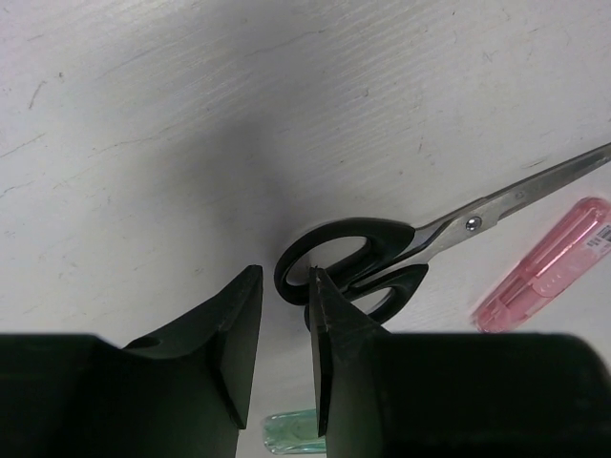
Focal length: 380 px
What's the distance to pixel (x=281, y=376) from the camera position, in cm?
The z-distance from the camera to pixel (x=281, y=376) is 20.8cm.
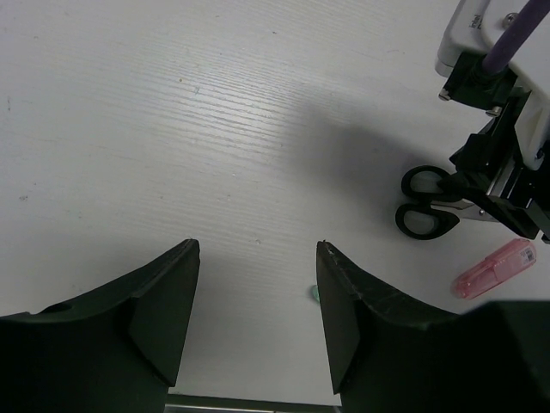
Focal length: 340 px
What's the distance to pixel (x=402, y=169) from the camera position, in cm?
The z-distance from the camera to pixel (x=402, y=169) is 29.0cm.
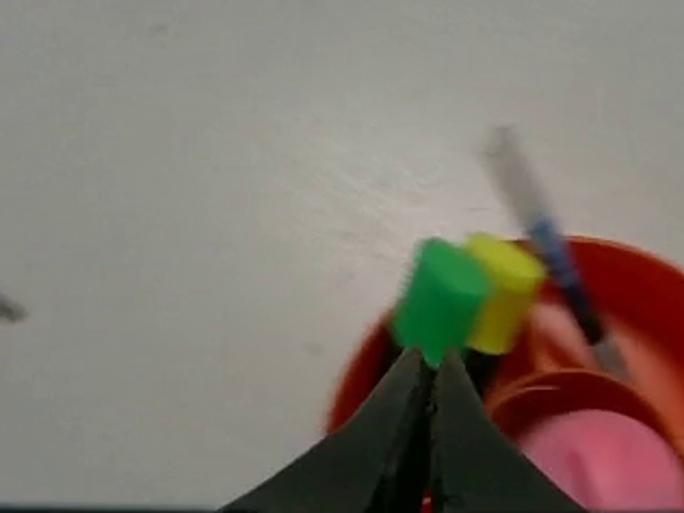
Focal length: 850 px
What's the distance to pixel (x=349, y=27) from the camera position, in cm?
The z-distance from the camera to pixel (x=349, y=27) is 39.0cm.
